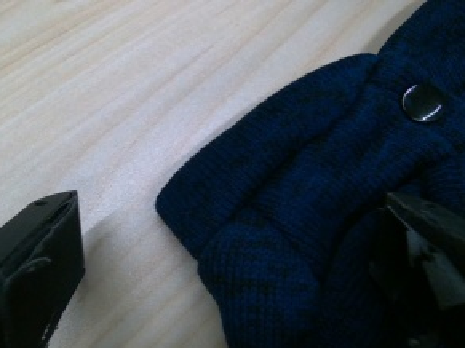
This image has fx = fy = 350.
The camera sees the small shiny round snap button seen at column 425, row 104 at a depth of 101 mm.
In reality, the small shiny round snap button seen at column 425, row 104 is 12 mm wide.
